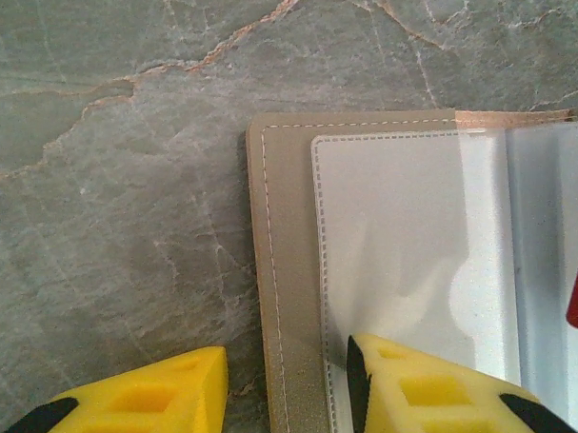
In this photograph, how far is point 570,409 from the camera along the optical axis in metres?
0.121

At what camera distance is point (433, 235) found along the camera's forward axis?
10.8 cm

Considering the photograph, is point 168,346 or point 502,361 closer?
point 168,346

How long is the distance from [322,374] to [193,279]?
0.140 ft

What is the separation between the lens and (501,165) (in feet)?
0.377

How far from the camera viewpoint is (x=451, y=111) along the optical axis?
111 millimetres

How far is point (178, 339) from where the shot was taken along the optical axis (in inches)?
3.65

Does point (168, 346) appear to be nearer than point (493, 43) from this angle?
Yes

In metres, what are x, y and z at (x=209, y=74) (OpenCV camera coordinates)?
(-0.020, -0.035, 0.093)

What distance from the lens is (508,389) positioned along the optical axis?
0.064 meters

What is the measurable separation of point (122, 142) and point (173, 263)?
0.031 metres

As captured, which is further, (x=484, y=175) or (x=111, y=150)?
(x=484, y=175)

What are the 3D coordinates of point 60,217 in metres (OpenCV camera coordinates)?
(-0.053, 0.000, 0.085)

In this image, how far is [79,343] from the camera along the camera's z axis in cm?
8.7

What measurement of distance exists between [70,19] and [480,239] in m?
0.123

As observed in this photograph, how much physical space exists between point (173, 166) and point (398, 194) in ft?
0.198

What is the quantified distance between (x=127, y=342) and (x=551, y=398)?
0.428 ft

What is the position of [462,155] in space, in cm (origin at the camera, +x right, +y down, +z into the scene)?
(5.1, -1.8, 11.0)

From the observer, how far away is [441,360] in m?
0.076

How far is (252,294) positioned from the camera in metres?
0.097
